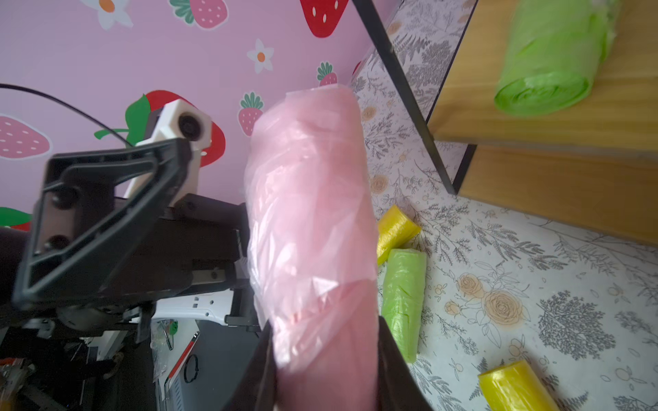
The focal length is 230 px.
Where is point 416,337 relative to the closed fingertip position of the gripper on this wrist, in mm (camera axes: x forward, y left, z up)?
(222, -126, -124)

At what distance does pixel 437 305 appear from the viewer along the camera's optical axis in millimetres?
336

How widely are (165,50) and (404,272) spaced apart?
0.559 metres

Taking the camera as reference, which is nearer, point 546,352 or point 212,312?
point 546,352

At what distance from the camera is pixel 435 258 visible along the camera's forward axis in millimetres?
358

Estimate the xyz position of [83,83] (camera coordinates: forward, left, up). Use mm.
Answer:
(393, 412, 188)

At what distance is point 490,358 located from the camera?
0.283m

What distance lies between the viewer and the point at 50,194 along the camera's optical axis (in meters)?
0.107

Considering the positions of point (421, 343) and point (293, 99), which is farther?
point (421, 343)

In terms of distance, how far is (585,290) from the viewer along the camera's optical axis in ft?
0.841

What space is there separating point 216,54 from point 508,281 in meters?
0.627

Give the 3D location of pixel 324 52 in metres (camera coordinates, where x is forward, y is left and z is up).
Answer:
(0.610, 0.001, 0.368)

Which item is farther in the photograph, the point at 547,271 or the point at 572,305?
the point at 547,271

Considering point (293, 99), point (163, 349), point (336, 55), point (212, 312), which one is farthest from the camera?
point (163, 349)

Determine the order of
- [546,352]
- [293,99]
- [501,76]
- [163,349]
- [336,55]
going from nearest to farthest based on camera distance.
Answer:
[293,99], [501,76], [546,352], [336,55], [163,349]

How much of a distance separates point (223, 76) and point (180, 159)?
50.1cm

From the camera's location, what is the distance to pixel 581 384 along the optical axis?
0.237 metres

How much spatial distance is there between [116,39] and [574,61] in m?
0.598

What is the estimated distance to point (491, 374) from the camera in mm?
247

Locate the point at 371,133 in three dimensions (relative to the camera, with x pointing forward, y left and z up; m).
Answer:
(0.526, -0.107, 0.145)

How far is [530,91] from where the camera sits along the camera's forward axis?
0.171 meters

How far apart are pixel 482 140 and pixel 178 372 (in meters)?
0.869

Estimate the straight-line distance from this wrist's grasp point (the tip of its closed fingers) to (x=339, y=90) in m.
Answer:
0.095

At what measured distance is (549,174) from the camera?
30.2cm

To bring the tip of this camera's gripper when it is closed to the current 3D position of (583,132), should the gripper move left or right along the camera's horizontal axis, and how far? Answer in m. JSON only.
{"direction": "right", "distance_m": 0.186}

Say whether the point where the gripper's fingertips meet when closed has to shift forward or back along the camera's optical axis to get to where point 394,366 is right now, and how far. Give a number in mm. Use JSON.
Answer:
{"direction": "back", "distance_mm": 27}
